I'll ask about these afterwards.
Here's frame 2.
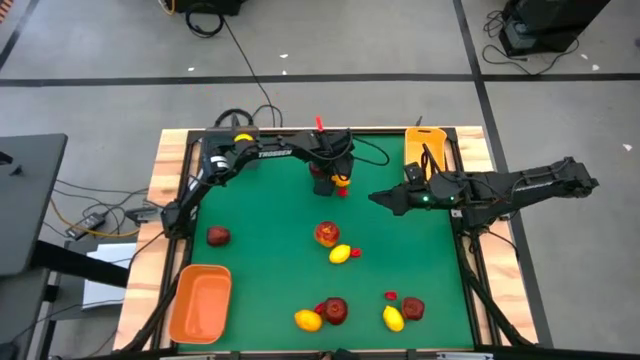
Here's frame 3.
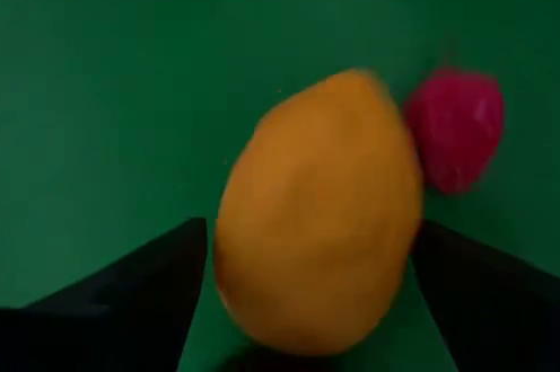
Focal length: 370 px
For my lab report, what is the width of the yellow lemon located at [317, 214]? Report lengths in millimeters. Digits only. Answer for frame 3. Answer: 52
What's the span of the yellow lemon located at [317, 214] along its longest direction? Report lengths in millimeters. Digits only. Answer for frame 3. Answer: 81
